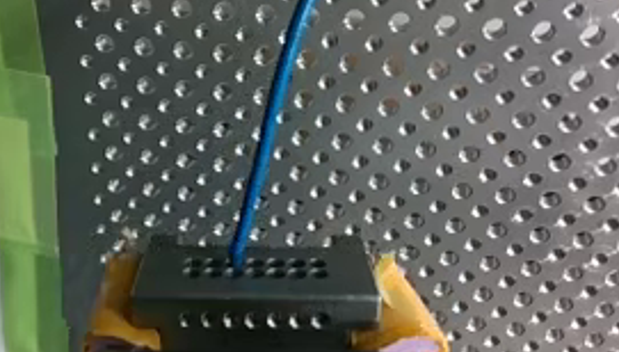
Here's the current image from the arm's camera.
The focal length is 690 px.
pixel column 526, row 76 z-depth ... 32 cm
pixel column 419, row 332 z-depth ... 12 cm
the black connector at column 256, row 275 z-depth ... 12 cm
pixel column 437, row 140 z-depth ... 33 cm
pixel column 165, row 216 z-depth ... 37 cm
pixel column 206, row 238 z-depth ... 38 cm
